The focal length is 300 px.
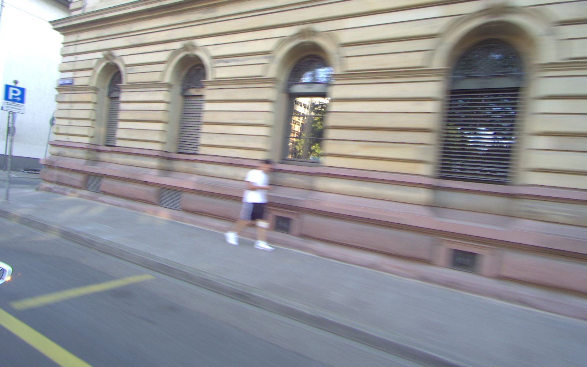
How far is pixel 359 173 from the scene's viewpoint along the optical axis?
5.73 meters

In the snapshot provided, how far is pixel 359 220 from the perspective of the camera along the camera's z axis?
5.71 metres

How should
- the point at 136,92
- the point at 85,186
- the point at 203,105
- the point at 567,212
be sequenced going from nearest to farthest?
the point at 567,212 → the point at 203,105 → the point at 136,92 → the point at 85,186

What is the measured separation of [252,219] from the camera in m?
6.04

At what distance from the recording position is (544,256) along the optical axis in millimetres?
4479

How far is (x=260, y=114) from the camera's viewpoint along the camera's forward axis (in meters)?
6.89

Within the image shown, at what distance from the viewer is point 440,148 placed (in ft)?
18.4

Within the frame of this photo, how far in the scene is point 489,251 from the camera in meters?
4.80

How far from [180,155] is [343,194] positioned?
4897 mm

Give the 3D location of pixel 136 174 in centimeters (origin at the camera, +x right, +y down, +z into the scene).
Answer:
(-444, -47, 846)

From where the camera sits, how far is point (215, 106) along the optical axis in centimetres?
756

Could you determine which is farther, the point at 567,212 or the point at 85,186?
the point at 85,186

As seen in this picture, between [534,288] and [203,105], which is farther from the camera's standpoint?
[203,105]

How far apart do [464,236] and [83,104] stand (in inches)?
461

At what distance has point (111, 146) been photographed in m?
10.2

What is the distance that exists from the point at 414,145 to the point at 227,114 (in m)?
4.29

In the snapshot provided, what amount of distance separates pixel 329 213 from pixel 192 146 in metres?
4.71

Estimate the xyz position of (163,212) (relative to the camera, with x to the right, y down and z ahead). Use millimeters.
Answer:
(-3475, 530, 7952)

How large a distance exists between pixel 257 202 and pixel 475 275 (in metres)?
3.97

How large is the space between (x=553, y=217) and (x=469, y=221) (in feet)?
3.59

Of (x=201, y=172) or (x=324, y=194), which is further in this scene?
(x=201, y=172)

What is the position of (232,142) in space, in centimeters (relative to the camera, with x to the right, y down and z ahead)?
(-149, -113, 721)

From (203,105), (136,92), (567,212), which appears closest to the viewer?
(567,212)
